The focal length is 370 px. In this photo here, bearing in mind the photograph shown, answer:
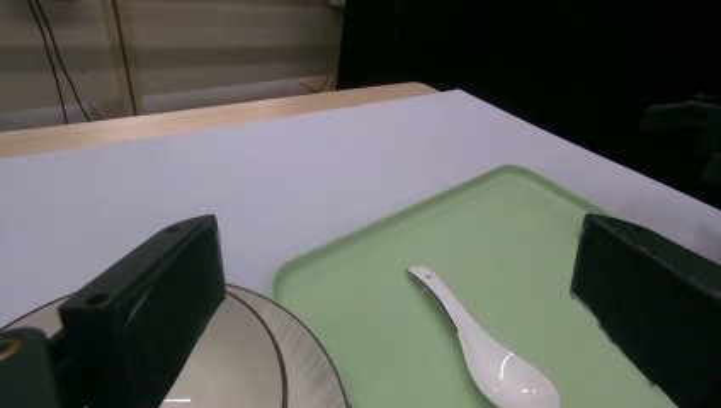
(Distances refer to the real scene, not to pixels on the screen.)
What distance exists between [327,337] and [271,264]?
75mm

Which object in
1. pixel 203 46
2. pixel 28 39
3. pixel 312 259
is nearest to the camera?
pixel 312 259

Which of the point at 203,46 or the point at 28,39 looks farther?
the point at 203,46

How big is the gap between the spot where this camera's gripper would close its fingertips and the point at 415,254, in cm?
20.7

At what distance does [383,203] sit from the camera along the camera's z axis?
36.9cm

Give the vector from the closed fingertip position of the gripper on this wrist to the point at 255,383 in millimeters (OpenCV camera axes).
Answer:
(-53, 68, 39)

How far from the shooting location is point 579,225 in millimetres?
404

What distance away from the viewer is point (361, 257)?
0.297 metres

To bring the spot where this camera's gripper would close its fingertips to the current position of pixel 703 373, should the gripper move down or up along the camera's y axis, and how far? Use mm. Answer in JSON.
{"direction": "down", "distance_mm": 21}

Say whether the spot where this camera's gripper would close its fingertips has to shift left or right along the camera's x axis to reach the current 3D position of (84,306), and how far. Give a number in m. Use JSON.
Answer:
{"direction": "left", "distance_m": 0.051}

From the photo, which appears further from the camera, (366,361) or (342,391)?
(366,361)

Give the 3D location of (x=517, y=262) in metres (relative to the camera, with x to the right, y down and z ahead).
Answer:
(0.143, 0.054, 0.331)

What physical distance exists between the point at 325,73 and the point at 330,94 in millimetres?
1342

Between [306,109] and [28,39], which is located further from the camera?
[28,39]

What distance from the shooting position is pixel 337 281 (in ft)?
0.895

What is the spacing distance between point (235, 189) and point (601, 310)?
0.309 metres

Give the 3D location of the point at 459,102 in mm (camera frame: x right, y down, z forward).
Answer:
(182, -182, 663)

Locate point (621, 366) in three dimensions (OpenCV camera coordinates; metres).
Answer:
(0.187, 0.116, 0.260)

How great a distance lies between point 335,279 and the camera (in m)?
0.273

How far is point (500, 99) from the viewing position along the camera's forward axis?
1.193 metres

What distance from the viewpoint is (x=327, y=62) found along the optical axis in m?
1.842

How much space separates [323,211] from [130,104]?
4.312 ft

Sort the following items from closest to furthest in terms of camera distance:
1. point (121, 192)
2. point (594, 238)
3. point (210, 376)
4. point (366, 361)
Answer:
point (594, 238)
point (210, 376)
point (366, 361)
point (121, 192)

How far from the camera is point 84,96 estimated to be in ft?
3.947

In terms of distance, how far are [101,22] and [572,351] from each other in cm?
146.0

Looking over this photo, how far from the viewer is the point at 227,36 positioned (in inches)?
56.26

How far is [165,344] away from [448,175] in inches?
15.89
